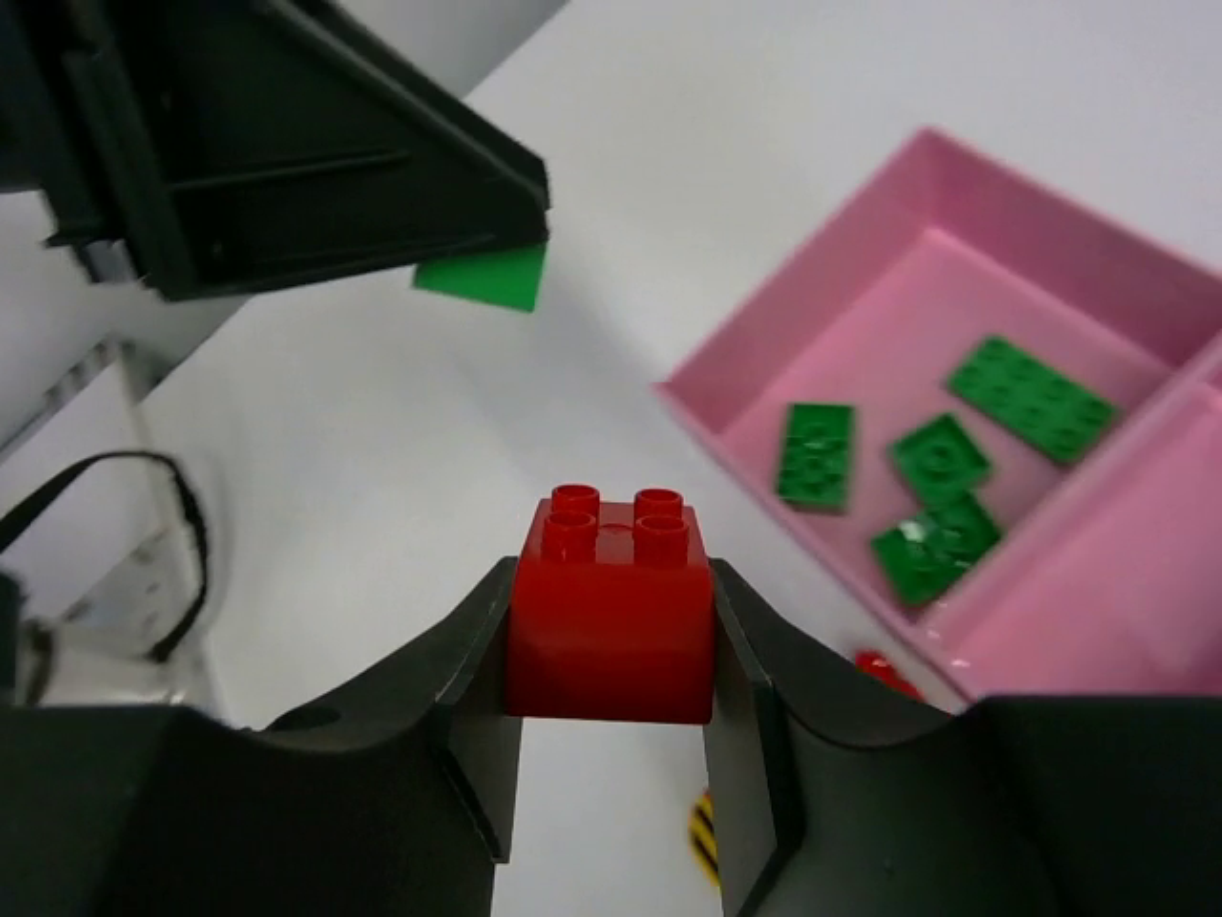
The width across the red lego near (613, 583) works out to 3.0 centimeters.
In the real scene, the wide pink bin near (1096, 597) and the red lego near (613, 583) are separated by 26.3 centimeters, point to point.
The wide pink bin near (1096, 597) sits 29.5 centimeters from the camera.
The distance from the camera to the red lego near (613, 583) is 11.6 centimeters.
